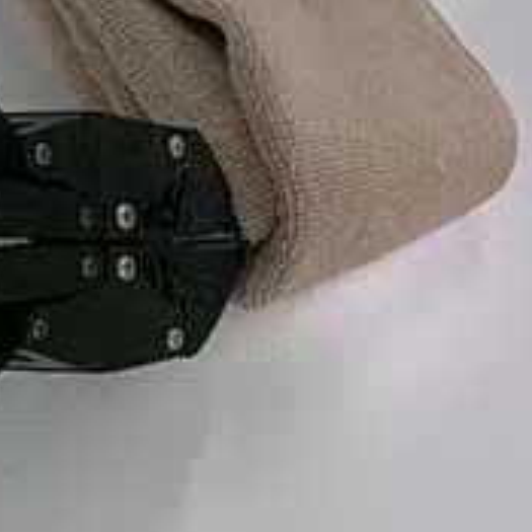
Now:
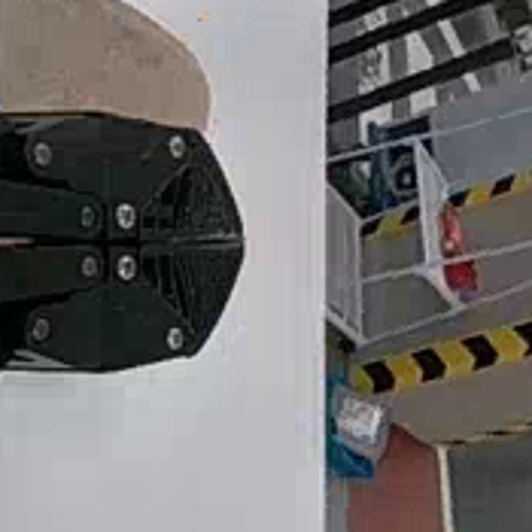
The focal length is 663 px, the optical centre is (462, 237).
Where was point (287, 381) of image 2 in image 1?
out of view
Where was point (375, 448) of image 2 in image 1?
out of view
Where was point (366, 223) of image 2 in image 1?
out of view
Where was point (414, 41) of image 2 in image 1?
out of view
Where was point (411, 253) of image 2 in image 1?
out of view
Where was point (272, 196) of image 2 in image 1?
out of view
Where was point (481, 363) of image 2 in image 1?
out of view
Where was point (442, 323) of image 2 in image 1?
out of view
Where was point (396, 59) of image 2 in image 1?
out of view
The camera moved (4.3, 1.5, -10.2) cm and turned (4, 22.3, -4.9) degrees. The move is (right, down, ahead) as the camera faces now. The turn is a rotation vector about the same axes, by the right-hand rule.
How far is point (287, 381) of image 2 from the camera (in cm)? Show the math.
Same point in image 1: out of view, so can't triangulate
Estimated depth ≈ 47.9 cm
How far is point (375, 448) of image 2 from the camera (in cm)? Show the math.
Same point in image 1: out of view, so can't triangulate
Estimated depth ≈ 209.4 cm
